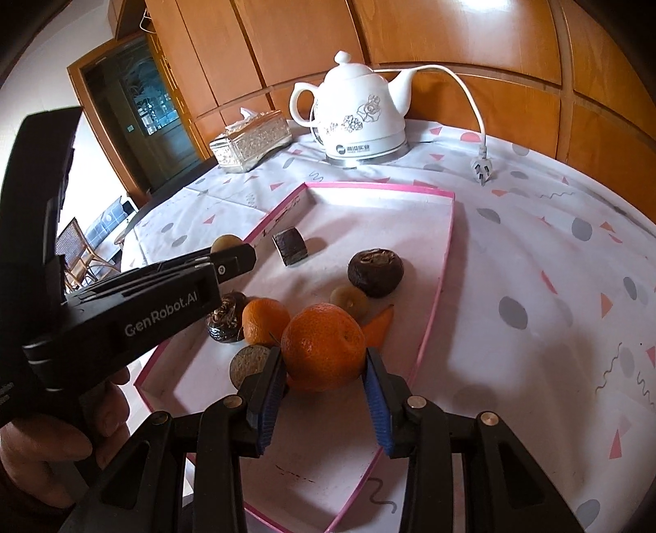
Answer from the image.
- more distant of the pink-rimmed white tray @ (443, 262) / the white floral kettle @ (361, 115): The white floral kettle.
- camera-to-silver tissue box @ (250, 143) distance: 473 millimetres.
- point-to-point distance the large orange @ (323, 344)–the surface at (428, 119): 476 millimetres.
- depth at the large orange @ (323, 344): 102 millimetres.
- nearest pick (the dark round fruit @ (375, 272), the surface at (402, 405)): The surface at (402, 405).
- more distant of the surface at (419, 272) / the surface at (428, 119): The surface at (428, 119).
